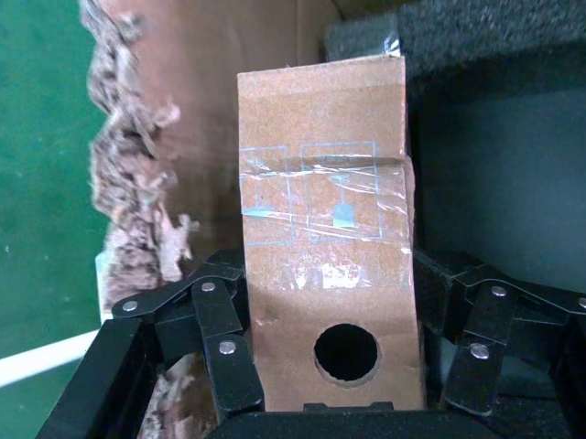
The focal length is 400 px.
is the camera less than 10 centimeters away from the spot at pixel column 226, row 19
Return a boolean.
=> False
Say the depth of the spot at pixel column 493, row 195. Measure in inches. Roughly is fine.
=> 12
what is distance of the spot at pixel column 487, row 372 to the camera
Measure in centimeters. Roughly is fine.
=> 8
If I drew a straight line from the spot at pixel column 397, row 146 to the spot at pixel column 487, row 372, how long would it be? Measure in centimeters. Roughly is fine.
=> 7
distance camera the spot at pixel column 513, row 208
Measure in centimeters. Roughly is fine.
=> 29
